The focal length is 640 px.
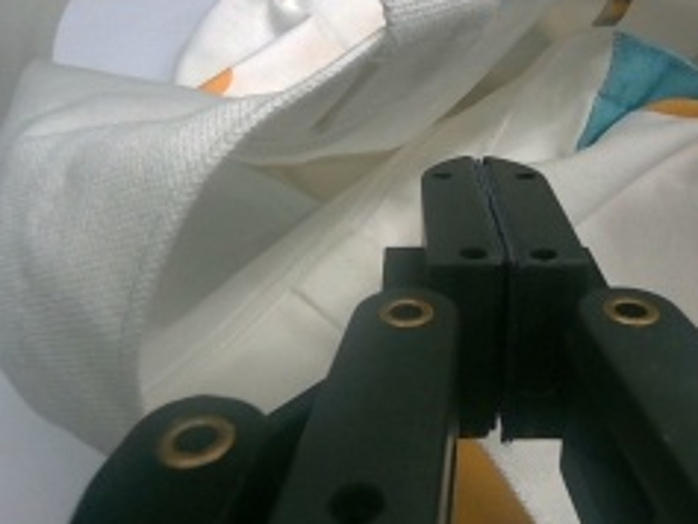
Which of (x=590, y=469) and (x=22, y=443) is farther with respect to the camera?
(x=22, y=443)

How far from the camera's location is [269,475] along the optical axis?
0.06 meters

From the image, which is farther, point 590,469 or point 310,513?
point 590,469

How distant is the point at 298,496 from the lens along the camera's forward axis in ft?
0.17

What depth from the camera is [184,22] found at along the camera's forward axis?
0.38m

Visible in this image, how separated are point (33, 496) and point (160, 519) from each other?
6.88 inches

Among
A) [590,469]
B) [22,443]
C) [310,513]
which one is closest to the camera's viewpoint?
[310,513]

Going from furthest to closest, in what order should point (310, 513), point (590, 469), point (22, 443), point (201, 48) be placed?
1. point (201, 48)
2. point (22, 443)
3. point (590, 469)
4. point (310, 513)

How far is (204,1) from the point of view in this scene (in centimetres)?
39.8

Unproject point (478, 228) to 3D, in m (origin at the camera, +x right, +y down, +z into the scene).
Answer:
(0.019, -0.005, 0.089)

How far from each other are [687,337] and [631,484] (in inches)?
0.70

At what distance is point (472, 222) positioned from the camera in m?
0.09

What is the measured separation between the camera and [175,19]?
0.38 m

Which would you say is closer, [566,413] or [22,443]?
[566,413]

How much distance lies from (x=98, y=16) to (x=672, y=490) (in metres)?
0.40

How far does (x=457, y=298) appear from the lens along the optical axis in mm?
82

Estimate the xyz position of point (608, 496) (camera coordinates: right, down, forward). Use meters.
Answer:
(0.028, 0.026, 0.068)

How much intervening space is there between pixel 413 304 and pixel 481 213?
2.3 centimetres

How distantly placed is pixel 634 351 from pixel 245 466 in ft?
0.13

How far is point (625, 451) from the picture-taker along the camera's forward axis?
0.196 feet

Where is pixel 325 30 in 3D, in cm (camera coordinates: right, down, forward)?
(-1.1, -11.5, 31.6)

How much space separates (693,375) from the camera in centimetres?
6.1
